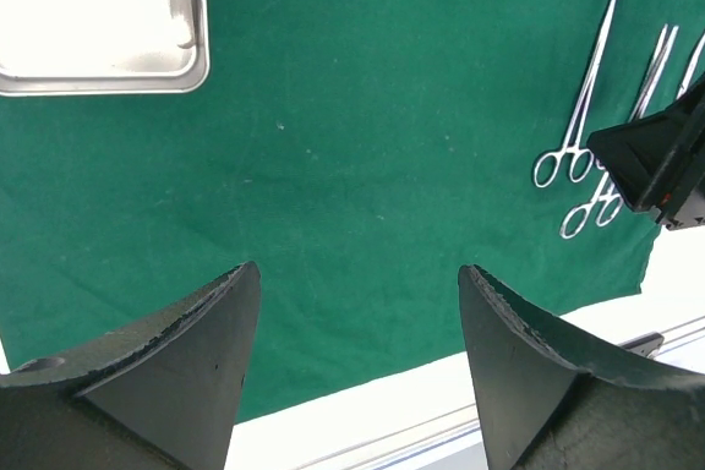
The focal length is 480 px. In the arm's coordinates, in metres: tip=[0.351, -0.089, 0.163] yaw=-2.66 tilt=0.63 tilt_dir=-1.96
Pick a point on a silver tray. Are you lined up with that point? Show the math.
Silver tray: pixel (98, 10)
Spot straight below the gripper: (241, 136)
Gap right in the image ≈ -0.054 m
Gap up in the image ≈ 0.067 m
Image right, in the arm's axes = (cos(yaw), sin(yaw)) = (cos(-2.66), sin(-2.66)) = (-0.886, -0.463)
Image up, in the arm's axes = (-sin(yaw), cos(yaw)) = (0.463, -0.886)
Move = gap right * image right + gap up * image up = -0.054 * (-0.886, -0.463) + 0.067 * (0.463, -0.886) = (0.079, -0.034) m
Target = tip + move = (0.351, -0.089) + (0.079, -0.034) = (0.430, -0.123) m
Length of the move = sqrt(0.079^2 + (-0.034)^2) = 0.086 m
Lined up (within 0.02 m)? 0.086 >= 0.02, so no
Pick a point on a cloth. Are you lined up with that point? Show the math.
Cloth: pixel (399, 59)
Spot straight below the gripper: (241, 136)
Gap right in the image ≈ 0.098 m
Gap up in the image ≈ 0.032 m
Image right, in the arm's axes = (cos(yaw), sin(yaw)) = (cos(-2.66), sin(-2.66)) = (-0.886, -0.463)
Image up, in the arm's axes = (-sin(yaw), cos(yaw)) = (0.463, -0.886)
Move = gap right * image right + gap up * image up = 0.098 * (-0.886, -0.463) + 0.032 * (0.463, -0.886) = (-0.072, -0.074) m
Target = tip + move = (0.351, -0.089) + (-0.072, -0.074) = (0.279, -0.163) m
Length of the move = sqrt((-0.072)^2 + (-0.074)^2) = 0.103 m
Lined up (within 0.02 m)? 0.103 >= 0.02, so no
